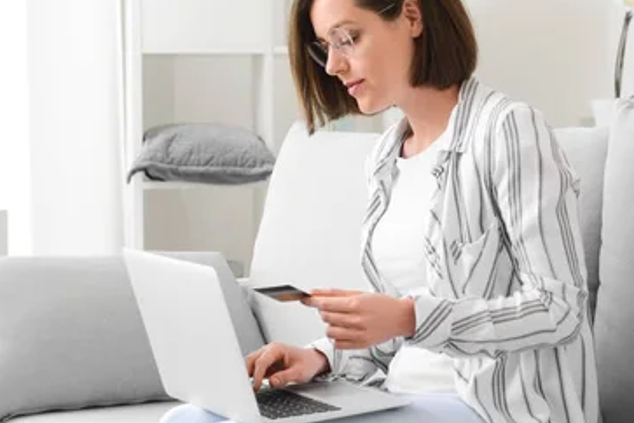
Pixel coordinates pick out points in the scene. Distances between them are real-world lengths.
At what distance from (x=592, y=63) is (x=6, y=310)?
2.15 meters

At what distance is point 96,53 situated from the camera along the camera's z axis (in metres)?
4.15

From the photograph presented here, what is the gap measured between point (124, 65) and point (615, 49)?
134 cm

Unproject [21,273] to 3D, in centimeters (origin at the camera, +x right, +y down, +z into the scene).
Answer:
(-49, 10, 249)

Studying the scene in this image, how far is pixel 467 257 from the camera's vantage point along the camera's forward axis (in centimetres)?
188

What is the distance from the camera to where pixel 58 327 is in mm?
2435

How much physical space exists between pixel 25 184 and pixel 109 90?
0.36 meters

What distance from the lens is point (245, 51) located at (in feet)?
13.0

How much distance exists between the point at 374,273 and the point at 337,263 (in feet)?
1.55

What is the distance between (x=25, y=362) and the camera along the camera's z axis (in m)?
2.40

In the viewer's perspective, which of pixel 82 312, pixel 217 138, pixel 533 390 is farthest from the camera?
pixel 217 138

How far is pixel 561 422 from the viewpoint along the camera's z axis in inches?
72.7

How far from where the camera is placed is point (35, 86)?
4.05m

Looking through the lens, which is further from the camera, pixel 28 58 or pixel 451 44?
pixel 28 58

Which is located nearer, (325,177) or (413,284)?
(413,284)

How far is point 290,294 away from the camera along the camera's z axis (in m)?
1.73

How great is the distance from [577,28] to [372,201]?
7.08 ft

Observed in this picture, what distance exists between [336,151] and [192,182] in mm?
1301

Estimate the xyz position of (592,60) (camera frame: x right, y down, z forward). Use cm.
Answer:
(76, -42, 408)

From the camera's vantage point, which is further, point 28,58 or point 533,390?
point 28,58

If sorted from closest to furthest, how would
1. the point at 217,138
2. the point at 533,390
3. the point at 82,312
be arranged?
the point at 533,390 < the point at 82,312 < the point at 217,138

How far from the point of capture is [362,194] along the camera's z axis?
8.29 feet

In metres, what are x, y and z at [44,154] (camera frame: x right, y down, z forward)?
(-0.74, -0.15, 4.07)
